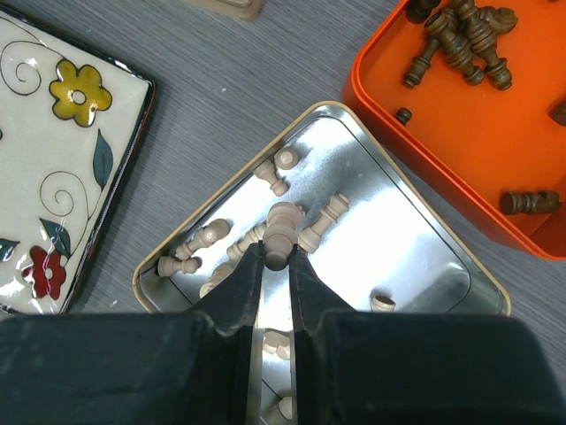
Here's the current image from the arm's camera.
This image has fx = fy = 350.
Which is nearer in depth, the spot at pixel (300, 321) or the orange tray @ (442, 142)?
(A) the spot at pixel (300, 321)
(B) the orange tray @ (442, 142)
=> A
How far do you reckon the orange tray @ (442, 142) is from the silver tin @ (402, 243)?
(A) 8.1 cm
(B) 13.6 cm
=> A
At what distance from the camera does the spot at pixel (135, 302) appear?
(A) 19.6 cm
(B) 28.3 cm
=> B
